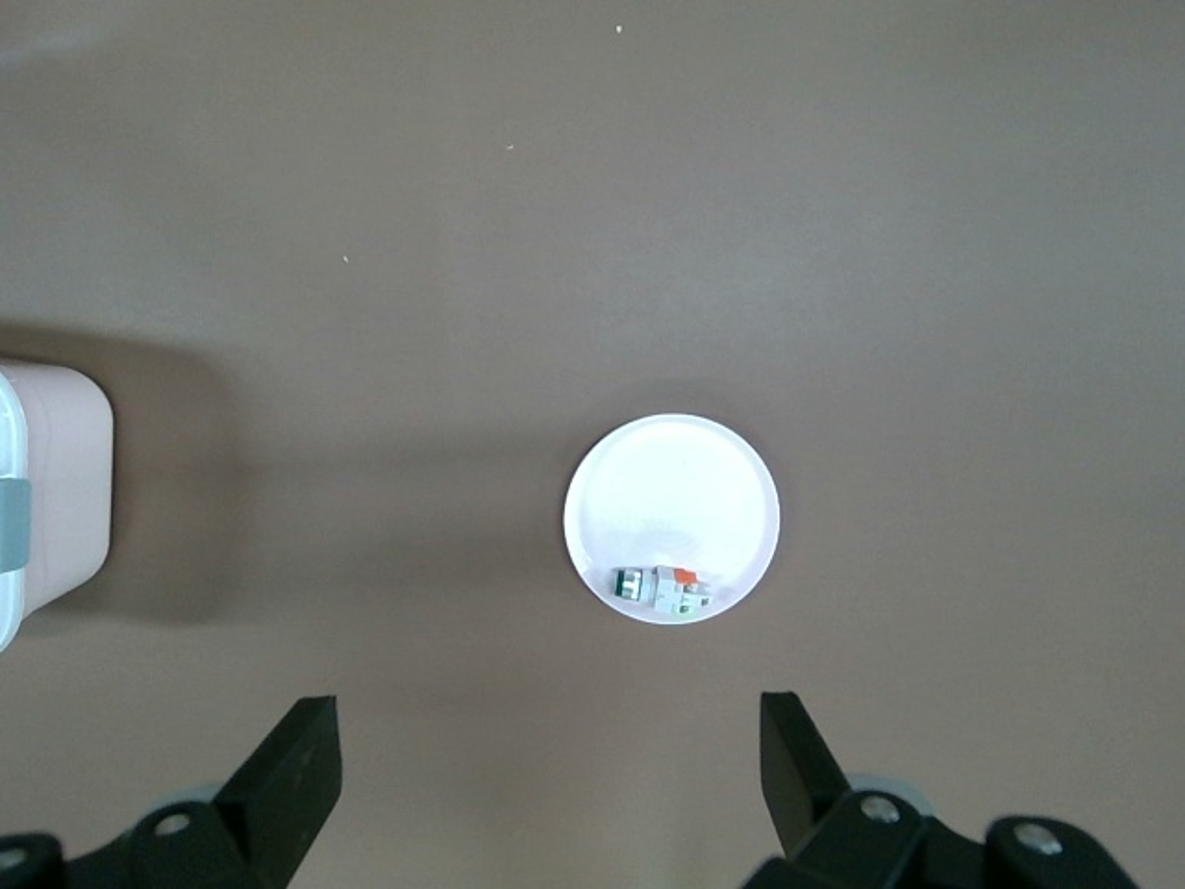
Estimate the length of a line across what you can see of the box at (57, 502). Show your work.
True span ≈ 18.8 cm
Opposite edges: (57, 367), (57, 599)
Apparent span = 599 - 367 = 232 px
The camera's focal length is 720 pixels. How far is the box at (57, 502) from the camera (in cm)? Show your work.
Distance = focal length × true span / apparent span = 720 × 18.8 / 232 = 58.3 cm
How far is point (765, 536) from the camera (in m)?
0.623
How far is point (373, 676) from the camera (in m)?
0.657
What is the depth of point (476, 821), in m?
0.675
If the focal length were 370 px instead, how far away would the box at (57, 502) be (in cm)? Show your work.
Distance = focal length × true span / apparent span = 370 × 18.8 / 232 = 30.0 cm
